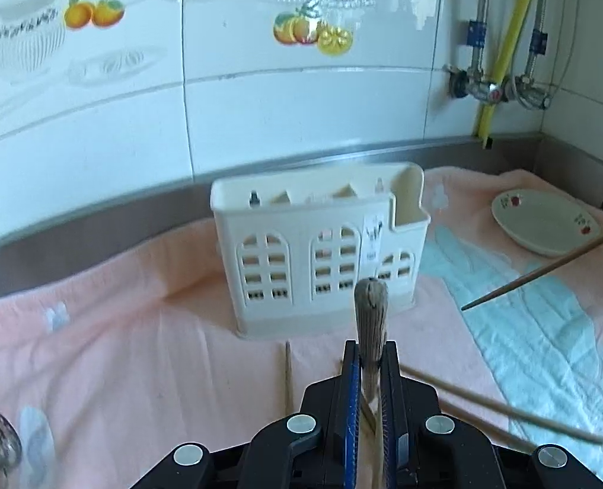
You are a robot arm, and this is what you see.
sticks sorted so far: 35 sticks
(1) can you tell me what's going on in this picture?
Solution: a gripper is holding a thin stick upright in front of a cream plastic basket, with more sticks and a plate lying on a pink and blue cloth by a tiled wall.
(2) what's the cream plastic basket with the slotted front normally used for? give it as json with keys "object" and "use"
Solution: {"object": "cream plastic basket", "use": "holding utensils or other small items"}
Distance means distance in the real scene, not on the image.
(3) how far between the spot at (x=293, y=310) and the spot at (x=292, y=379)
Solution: About 6.5cm.
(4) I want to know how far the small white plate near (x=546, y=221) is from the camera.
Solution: About 49.5cm.
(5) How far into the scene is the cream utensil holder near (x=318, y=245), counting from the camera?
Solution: About 30.3cm.
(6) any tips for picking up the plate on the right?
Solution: grip the rim gently, don't drop it
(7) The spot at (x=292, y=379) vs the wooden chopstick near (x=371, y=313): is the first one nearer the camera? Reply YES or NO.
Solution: NO.
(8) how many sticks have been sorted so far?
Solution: 35 sticks have been sorted so far.
